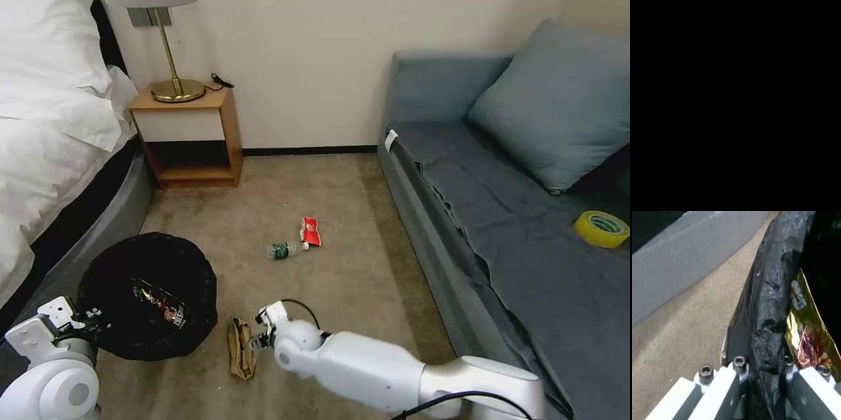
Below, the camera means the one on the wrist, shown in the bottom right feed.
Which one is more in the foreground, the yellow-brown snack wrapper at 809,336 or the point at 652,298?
The yellow-brown snack wrapper at 809,336.
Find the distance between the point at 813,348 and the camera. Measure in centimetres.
Roughly 21.6 centimetres.
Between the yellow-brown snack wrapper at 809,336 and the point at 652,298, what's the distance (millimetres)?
Roughly 455 millimetres.
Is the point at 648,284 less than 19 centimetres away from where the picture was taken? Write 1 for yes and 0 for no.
0
